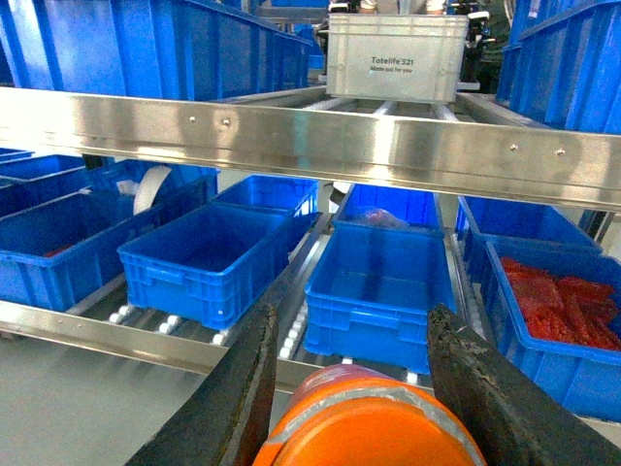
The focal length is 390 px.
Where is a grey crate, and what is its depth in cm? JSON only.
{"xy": [384, 57], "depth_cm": 110.9}
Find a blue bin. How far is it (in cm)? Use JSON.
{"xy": [374, 286], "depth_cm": 117.6}
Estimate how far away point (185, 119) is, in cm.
60.6
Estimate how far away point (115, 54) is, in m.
0.60
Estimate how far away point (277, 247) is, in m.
1.19
